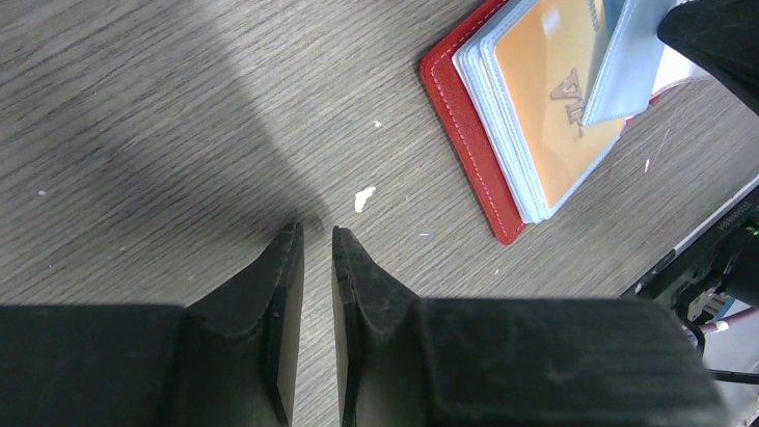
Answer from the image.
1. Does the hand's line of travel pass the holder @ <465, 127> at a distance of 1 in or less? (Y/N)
N
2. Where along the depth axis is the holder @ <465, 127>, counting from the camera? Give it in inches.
roughly 6.3 in
